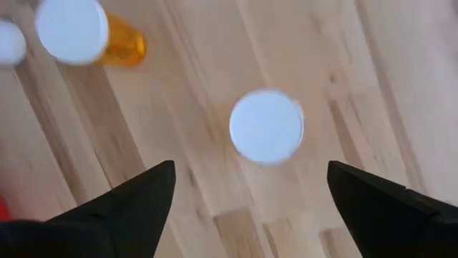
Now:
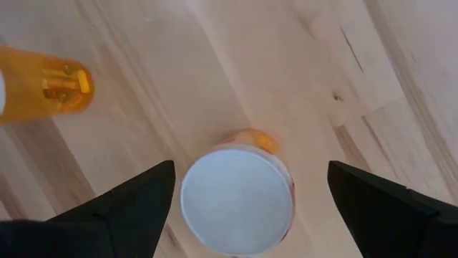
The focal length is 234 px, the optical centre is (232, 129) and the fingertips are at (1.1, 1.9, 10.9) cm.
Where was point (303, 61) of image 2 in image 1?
[311, 51]
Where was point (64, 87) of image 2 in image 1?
[125, 46]
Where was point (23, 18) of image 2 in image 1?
out of view
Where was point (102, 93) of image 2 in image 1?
[153, 55]
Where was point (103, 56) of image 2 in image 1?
[159, 26]
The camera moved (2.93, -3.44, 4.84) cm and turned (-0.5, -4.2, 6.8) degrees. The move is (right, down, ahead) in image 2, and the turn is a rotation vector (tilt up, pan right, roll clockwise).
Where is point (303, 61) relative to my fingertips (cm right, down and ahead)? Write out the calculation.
Same point in image 1: (311, 51)
Lens distortion: small
Corrected for the turn = (311, 51) rotated by (0.5, 4.2, -6.8) degrees = (321, 36)
Parallax in y = 36 − 61 = -25 px
Pixels from centre = 36 − 129 = -93 px
Depth = (focal length × move down − pixels from centre × move ahead) ÷ parallax = (234 × (-3.44) − (-93) × 4.84) ÷ (-25) = (-804.96 − (-450.12)) ÷ (-25) = -354.84 ÷ (-25) = 14.2 cm
Right of the camera = (x − centre x) × depth ÷ focal length = (303 − 232) × 14.2 ÷ 234 = 4.3 cm
Down from the camera = (y − centre y) × depth ÷ focal length = (61 − 129) × 14.2 ÷ 234 = -4.1 cm
From the fingertips = (right, down, depth) − fingertips = (4.3, -4.1, 14.2) − (1.1, 1.9, 10.9) = (3.2, -6.0, 3.3) cm
Between the fingers? no
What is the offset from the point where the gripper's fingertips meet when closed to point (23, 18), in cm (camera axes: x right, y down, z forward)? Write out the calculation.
Same point in image 1: out of view, so can't triangulate
Depth ≈ 16.5 cm
Right of the camera ≈ -14.9 cm
Down from the camera ≈ -7.9 cm
From the fingertips = (right, down, depth) − fingertips = (-14.9, -7.9, 16.5) − (1.1, 1.9, 10.9) = (-16.0, -9.8, 5.6) cm
Between the fingers? no
